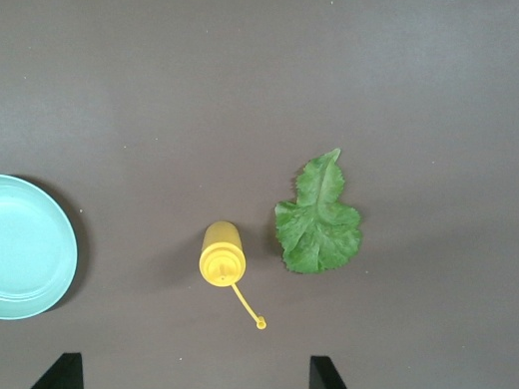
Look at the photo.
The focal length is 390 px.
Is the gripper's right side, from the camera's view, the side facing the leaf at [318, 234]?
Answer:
yes
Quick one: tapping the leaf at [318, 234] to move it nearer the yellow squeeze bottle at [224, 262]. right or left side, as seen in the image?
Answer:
right
